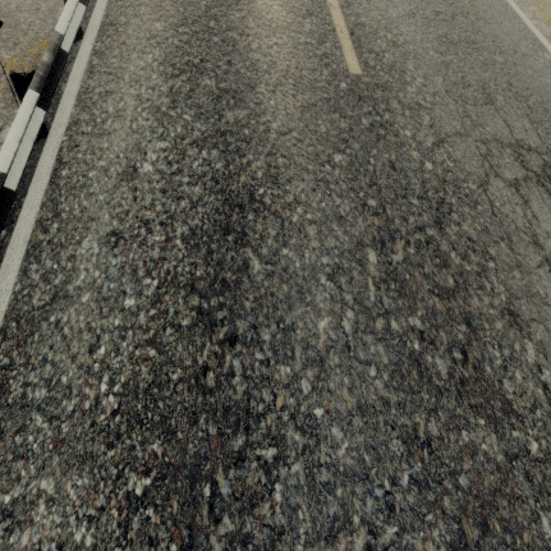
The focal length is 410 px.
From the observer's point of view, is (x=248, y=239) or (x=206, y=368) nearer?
(x=206, y=368)

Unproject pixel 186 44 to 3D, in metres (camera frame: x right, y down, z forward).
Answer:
(-1.24, -3.20, 5.30)

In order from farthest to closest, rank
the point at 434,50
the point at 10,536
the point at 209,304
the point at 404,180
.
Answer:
the point at 434,50 > the point at 404,180 > the point at 209,304 > the point at 10,536

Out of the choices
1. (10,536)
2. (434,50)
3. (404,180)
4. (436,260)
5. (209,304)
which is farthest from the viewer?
(434,50)

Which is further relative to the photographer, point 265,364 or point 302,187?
point 302,187

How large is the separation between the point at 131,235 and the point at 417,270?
2.64 meters

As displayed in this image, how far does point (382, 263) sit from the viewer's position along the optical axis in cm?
385

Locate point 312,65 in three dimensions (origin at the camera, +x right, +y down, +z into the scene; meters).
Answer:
(0.49, -2.85, 5.37)

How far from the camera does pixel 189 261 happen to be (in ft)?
11.7

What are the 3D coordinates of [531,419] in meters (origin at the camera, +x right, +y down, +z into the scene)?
(1.89, 1.06, 3.33)

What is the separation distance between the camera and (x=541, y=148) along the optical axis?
5.21m

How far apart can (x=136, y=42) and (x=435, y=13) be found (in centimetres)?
499

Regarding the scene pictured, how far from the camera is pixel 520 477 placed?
10.2 ft

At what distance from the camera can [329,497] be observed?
2.82m

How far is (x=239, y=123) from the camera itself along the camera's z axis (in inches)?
180

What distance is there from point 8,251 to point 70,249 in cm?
54

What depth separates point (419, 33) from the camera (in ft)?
20.6

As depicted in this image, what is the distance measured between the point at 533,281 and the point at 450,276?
82cm

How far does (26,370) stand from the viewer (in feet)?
9.67

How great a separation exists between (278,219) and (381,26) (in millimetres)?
4367

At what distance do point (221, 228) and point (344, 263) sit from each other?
118 cm

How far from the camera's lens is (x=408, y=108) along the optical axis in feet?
17.0

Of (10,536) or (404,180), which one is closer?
(10,536)
